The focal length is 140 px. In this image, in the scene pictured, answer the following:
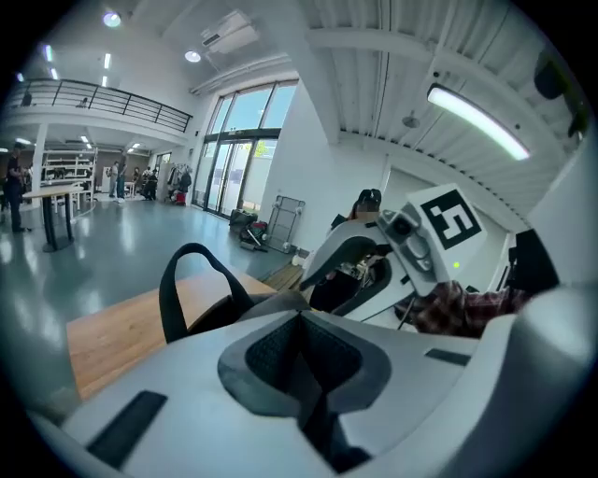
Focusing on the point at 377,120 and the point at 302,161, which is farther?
the point at 302,161

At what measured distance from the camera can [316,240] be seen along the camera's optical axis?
2.89 metres

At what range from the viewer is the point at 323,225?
281.0 centimetres

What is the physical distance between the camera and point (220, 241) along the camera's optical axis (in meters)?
2.68

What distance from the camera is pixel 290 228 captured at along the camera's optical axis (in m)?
3.00

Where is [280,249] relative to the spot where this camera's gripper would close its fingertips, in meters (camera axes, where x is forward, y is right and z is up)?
(2.892, -0.369, -0.115)

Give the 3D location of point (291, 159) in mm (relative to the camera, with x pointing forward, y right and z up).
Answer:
(2832, -143, 1822)

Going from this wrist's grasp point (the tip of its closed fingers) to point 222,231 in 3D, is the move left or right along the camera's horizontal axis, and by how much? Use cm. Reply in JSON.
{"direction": "left", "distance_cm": 178.1}

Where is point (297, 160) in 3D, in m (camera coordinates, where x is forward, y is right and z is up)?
(2.790, 0.000, 1.771)

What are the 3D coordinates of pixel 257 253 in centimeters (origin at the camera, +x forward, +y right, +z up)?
(261.2, -76.2, -22.0)

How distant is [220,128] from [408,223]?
597.8 cm

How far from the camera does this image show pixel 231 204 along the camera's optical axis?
4003 millimetres

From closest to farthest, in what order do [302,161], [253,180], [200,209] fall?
[302,161]
[253,180]
[200,209]

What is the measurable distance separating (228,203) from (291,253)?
2.70 meters

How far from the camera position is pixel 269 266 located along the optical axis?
229.4cm

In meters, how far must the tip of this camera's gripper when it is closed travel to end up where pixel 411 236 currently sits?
0.12

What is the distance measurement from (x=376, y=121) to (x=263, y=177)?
2.84m

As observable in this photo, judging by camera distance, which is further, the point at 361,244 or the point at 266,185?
the point at 266,185

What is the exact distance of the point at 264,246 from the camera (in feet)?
9.75

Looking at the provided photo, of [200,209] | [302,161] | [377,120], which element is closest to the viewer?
[377,120]

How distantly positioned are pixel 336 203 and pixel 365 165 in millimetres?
945

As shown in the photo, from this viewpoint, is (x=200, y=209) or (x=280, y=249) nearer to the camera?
(x=280, y=249)

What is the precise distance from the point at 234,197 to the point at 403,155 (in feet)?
14.14

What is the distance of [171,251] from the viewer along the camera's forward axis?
1851 millimetres

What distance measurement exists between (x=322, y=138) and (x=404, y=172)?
5.803 ft

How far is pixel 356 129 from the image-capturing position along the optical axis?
212.4cm

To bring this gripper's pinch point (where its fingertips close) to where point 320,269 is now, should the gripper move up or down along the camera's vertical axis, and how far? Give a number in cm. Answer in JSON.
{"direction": "up", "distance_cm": 2.4}
